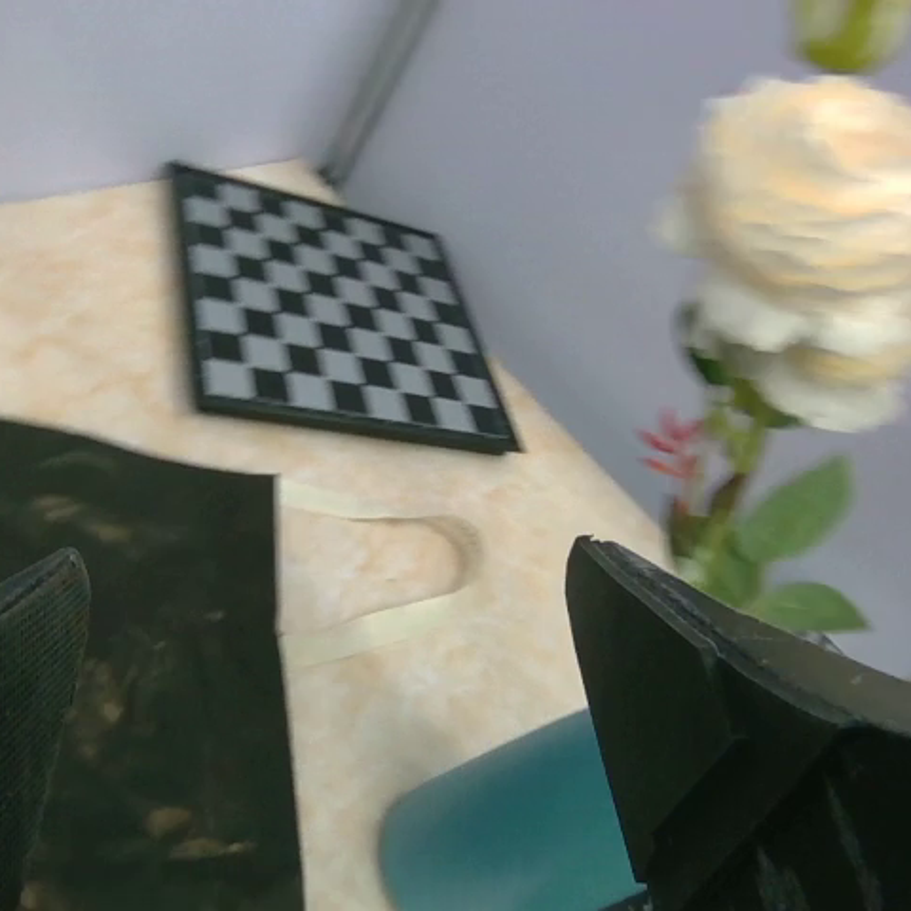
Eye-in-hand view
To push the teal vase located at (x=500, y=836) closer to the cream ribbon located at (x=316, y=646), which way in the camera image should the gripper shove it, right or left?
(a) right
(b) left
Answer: (b)
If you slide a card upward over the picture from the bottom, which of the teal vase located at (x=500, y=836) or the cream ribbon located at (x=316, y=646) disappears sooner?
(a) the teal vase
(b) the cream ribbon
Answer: (a)
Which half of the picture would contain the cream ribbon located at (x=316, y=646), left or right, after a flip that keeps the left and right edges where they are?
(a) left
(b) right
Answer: (a)
